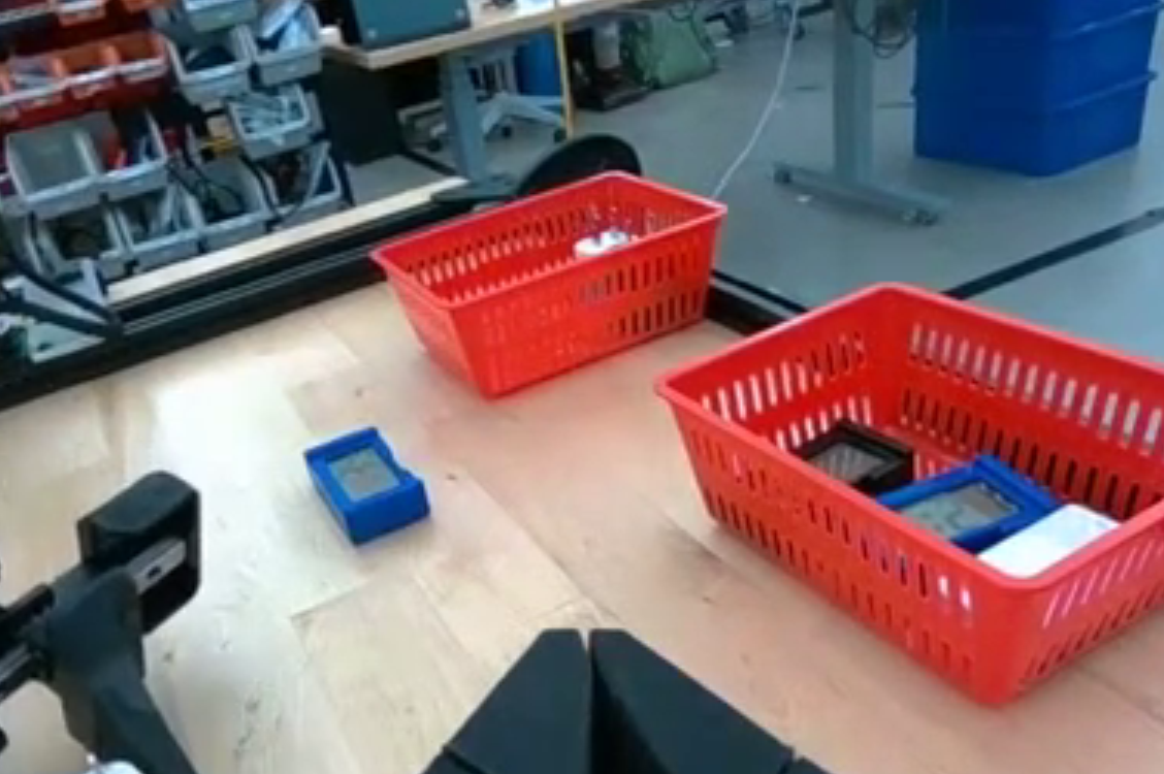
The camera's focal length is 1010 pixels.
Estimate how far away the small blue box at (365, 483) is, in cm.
43.3
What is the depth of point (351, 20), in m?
2.01
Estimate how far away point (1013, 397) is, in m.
0.34
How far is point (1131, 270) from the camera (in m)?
2.21
